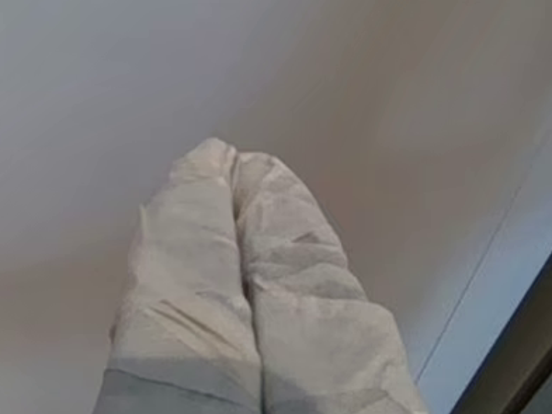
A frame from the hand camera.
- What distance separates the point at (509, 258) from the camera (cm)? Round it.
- 62 centimetres
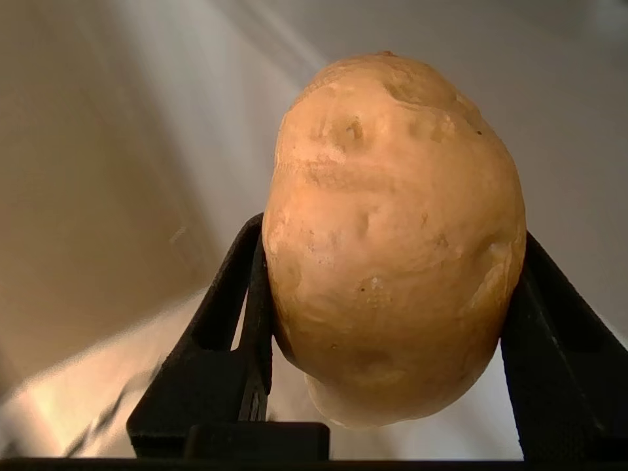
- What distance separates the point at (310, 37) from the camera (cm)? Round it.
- 44 centimetres
